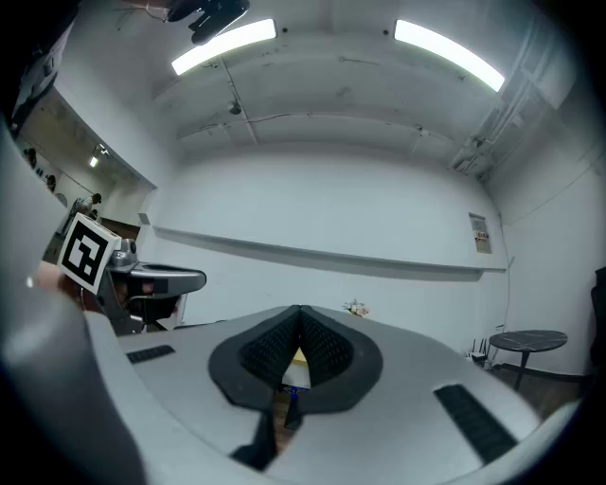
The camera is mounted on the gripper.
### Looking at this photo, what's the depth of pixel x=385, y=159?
about 165 cm

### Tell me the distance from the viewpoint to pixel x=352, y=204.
about 146 cm

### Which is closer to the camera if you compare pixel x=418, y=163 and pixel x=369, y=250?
pixel x=369, y=250

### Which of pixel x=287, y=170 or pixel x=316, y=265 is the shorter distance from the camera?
pixel x=316, y=265

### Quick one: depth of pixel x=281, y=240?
about 140 cm

